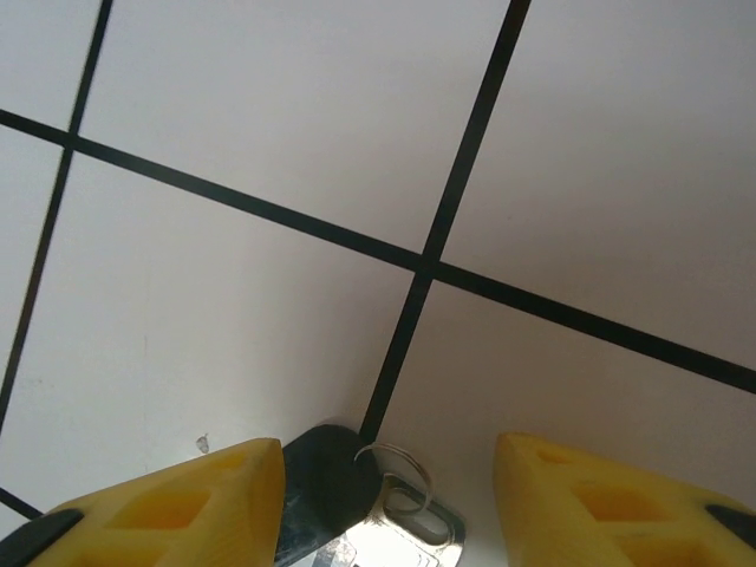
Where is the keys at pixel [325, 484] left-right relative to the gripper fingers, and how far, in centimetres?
Left 1.3 centimetres
